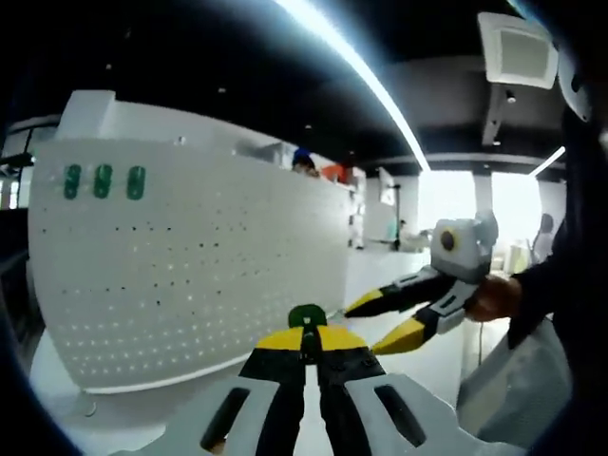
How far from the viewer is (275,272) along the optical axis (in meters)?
0.38

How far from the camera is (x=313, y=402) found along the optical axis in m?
0.23

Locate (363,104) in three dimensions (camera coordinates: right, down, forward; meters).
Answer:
(0.872, -1.968, 2.592)

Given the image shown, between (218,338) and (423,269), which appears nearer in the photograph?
(423,269)

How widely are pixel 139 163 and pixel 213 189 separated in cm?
12.3

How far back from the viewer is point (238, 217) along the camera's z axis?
314mm

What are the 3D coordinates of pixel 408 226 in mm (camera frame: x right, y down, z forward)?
(2704, -150, 4882)

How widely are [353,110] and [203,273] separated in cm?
331.2

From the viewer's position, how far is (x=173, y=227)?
9.15 inches

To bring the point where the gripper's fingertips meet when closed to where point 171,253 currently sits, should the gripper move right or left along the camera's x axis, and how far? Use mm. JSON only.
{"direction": "left", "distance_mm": 183}

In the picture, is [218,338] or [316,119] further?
[316,119]

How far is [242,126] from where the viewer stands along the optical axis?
264.5 cm

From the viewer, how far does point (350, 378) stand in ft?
0.18

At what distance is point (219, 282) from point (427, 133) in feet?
14.49

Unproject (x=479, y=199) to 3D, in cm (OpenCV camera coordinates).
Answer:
(433.9, -83.6, 365.7)

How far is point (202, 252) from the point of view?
0.885 feet

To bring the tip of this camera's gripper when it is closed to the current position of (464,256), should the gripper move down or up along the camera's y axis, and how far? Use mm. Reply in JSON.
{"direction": "up", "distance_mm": 26}

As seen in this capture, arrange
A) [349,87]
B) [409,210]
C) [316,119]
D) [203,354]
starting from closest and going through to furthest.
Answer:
[203,354]
[349,87]
[316,119]
[409,210]

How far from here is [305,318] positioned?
4.66 inches

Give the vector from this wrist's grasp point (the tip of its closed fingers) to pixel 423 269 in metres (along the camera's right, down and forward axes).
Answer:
(0.152, -0.003, 0.101)

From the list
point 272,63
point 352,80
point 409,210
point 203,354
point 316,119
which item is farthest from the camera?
point 409,210

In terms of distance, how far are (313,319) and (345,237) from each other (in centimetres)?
46.7

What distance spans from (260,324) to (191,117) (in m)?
2.82

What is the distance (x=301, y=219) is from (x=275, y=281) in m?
0.14

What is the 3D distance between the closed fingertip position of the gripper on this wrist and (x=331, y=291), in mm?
428

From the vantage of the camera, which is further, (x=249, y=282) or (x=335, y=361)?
(x=249, y=282)

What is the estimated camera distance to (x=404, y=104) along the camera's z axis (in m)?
2.48
